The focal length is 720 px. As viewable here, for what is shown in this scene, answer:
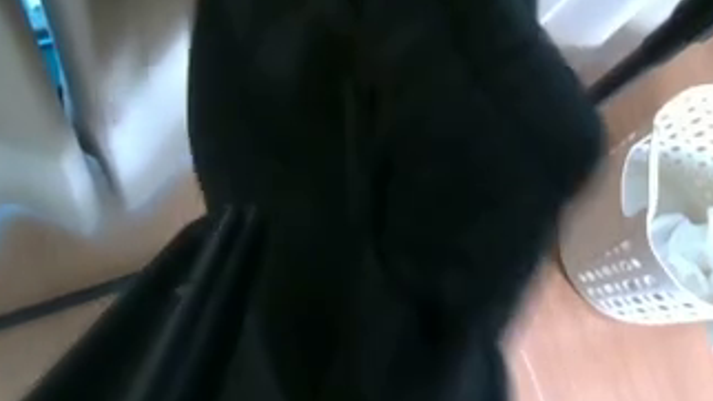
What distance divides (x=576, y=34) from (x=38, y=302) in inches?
37.63

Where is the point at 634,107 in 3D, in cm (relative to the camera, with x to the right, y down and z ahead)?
(58.2, -19.7, 145.7)

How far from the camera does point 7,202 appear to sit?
1.144m

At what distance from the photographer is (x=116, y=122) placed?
2.822ft

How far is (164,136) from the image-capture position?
104.4 cm

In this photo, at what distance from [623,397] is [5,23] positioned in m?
1.151

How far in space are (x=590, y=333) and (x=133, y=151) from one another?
0.866 meters

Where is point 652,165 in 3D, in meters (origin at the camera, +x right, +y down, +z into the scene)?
(0.432, -0.054, 1.009)

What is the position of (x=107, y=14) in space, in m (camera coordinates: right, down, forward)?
(-0.213, -0.161, 0.680)

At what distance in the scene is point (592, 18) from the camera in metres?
1.163

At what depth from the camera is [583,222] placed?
1214 mm

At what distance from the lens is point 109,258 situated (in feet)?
3.901

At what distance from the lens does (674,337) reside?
1.362 meters

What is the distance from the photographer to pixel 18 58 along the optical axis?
0.699m

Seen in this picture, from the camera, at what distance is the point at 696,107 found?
1.192 m
